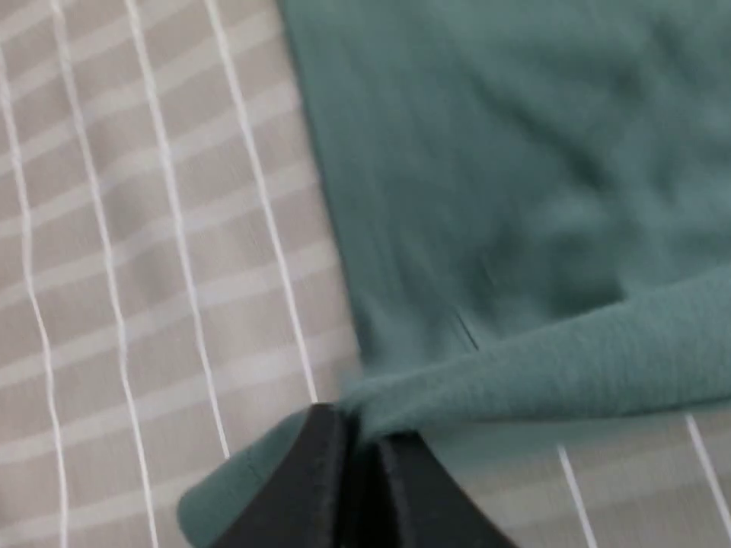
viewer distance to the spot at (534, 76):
11.0 in
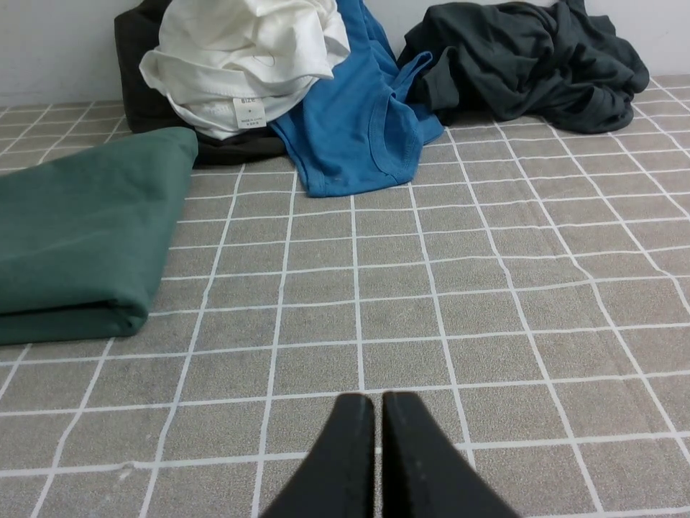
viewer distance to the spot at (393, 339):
14.5 in
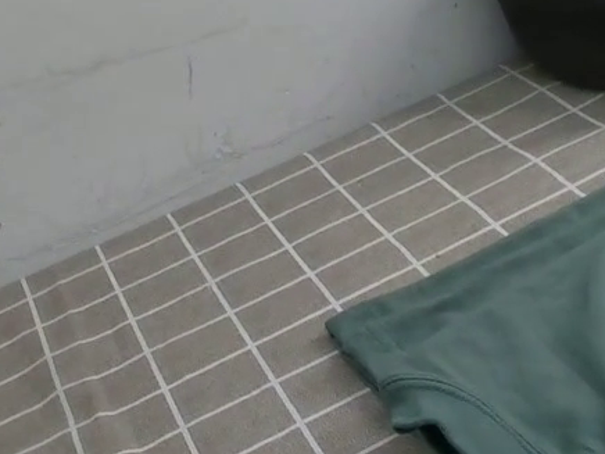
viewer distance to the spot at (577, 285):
20.9 in
